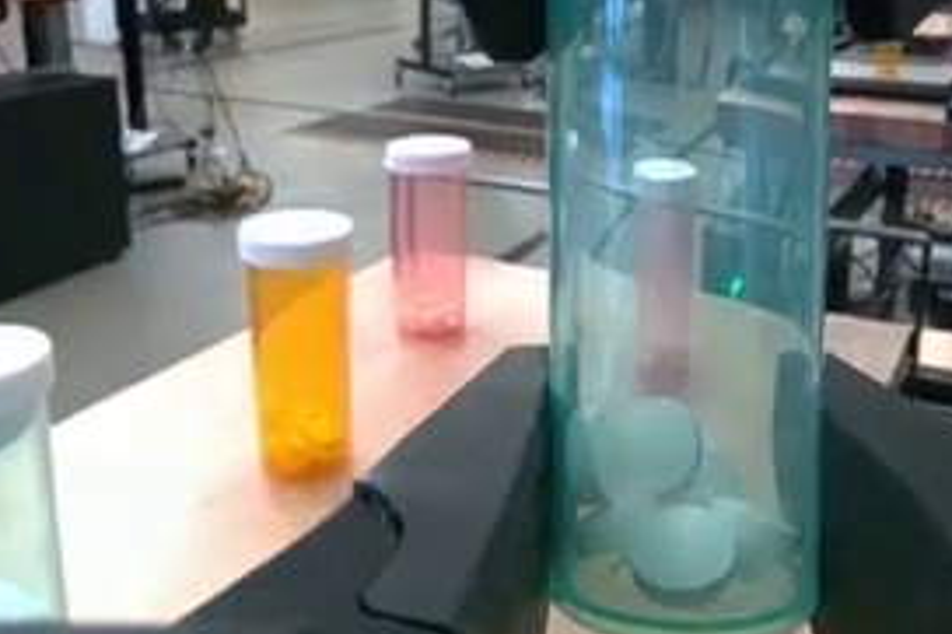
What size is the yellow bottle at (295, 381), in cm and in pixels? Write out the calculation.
Actual size ~ 6.4 cm
Endpoints: (295, 211), (295, 478)
Size in the image = 478 - 211 = 267 px
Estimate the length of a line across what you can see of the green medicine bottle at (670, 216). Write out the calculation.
Actual size ~ 2.2 cm
Endpoints: (555, 214), (824, 219)
Size in the image = sqrt((824 - 555)**2 + (219 - 214)**2) = 269 px
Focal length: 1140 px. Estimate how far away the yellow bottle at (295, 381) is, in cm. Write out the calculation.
Distance = focal length * actual size / size in the image = 1140 * 6.4 / 267 = 27.3 cm
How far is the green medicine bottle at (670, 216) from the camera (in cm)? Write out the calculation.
Distance = focal length * actual size / size in the image = 1140 * 2.2 / 269 = 9.3 cm
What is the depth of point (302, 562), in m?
0.065
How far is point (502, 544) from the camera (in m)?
0.070
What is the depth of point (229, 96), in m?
5.250
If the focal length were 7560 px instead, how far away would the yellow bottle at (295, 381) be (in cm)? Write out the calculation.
Distance = focal length * actual size / size in the image = 7560 * 6.4 / 267 = 181.2 cm
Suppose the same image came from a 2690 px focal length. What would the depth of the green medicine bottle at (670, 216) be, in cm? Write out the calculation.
Distance = focal length * actual size / size in the image = 2690 * 2.2 / 269 = 22.0 cm
